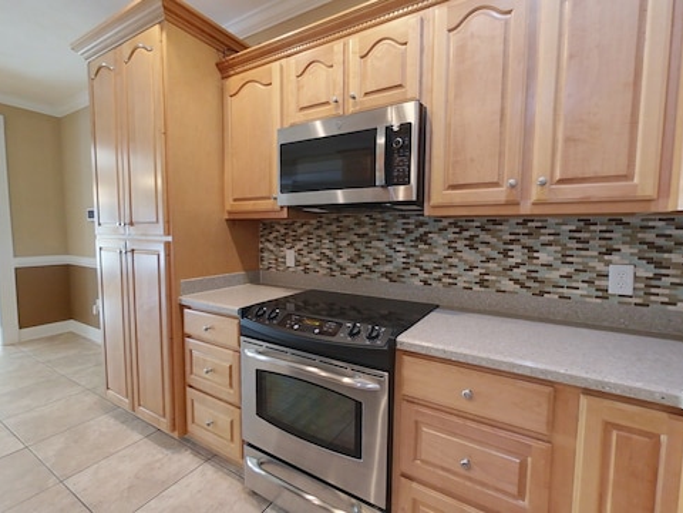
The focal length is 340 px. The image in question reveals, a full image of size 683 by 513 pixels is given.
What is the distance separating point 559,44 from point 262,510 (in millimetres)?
2265

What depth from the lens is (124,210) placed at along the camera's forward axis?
80.6 inches

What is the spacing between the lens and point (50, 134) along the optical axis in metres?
3.92

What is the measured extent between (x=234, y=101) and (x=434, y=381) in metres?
1.85

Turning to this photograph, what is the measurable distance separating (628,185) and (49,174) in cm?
524

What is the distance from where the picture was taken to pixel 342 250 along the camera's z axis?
2055 millimetres

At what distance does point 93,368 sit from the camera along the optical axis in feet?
10.1

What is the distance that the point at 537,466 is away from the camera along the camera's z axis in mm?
1032

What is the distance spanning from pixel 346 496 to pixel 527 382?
2.87ft

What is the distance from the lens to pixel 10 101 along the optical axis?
11.8ft

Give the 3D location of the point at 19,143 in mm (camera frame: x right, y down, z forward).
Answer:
(-3543, -1245, 3682)

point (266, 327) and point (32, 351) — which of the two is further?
point (32, 351)

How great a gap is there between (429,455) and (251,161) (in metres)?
1.69

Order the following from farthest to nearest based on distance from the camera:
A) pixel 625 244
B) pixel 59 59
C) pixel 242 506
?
1. pixel 59 59
2. pixel 242 506
3. pixel 625 244

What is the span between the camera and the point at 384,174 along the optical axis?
56.2 inches

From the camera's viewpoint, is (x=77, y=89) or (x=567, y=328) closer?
(x=567, y=328)

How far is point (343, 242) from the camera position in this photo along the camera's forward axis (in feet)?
6.71

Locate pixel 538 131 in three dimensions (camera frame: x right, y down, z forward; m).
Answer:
(0.72, -0.45, 1.23)

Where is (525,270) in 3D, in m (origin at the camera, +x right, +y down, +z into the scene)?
(0.84, 0.06, 1.54)

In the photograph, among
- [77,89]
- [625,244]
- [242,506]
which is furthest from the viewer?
[77,89]

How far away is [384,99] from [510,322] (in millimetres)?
1124

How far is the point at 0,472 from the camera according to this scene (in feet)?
5.79

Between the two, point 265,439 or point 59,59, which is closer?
point 265,439
